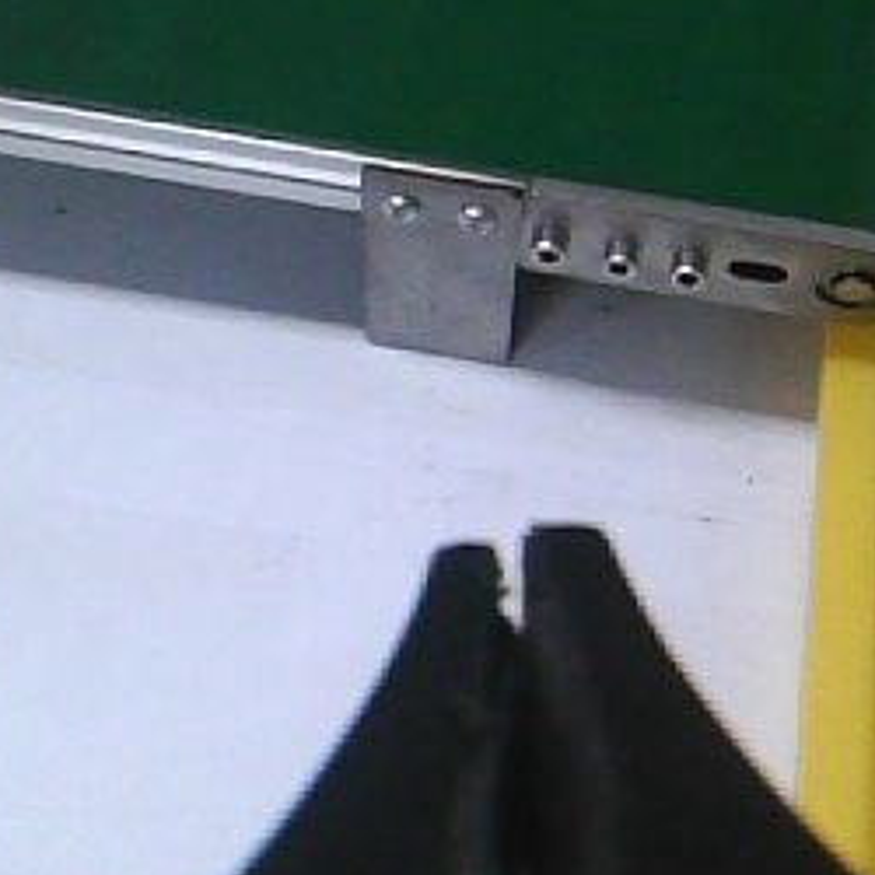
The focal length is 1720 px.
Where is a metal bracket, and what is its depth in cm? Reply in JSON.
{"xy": [439, 232], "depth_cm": 35.6}
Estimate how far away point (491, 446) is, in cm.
38.8
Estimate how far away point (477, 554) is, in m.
0.109
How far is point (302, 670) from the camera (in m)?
0.357
